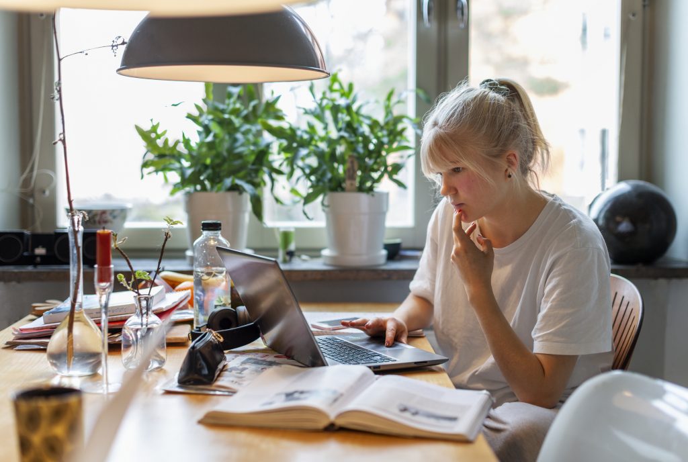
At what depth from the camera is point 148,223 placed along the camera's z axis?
108 inches

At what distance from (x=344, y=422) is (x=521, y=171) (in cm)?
88

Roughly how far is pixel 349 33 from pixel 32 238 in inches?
51.9

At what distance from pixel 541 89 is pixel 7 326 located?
2.08 meters

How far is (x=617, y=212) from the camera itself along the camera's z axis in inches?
92.7

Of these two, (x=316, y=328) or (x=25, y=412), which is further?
(x=316, y=328)

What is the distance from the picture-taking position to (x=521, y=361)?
4.69ft

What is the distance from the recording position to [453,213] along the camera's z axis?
71.6 inches

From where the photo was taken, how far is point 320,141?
247 cm

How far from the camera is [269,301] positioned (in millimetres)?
1357

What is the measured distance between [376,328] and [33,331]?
28.7 inches

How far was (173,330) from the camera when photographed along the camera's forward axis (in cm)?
162

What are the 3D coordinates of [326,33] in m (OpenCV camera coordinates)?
(-0.07, -0.72, 2.65)

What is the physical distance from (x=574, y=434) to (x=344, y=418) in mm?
298

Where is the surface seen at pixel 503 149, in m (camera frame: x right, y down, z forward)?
(0.35, -0.18, 1.57)

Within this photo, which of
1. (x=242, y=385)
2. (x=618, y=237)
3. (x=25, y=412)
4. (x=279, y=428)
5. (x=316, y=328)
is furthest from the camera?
(x=618, y=237)

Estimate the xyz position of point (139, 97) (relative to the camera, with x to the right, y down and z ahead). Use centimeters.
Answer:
(-75, -49, 267)

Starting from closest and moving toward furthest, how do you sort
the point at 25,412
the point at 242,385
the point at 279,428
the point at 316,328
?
the point at 25,412 → the point at 279,428 → the point at 242,385 → the point at 316,328

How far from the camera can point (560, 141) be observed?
2.72 metres

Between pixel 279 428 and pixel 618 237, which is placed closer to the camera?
pixel 279 428

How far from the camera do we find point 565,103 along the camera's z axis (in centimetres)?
271

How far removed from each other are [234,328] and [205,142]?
42.8 inches

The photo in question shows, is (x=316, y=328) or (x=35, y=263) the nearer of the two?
(x=316, y=328)
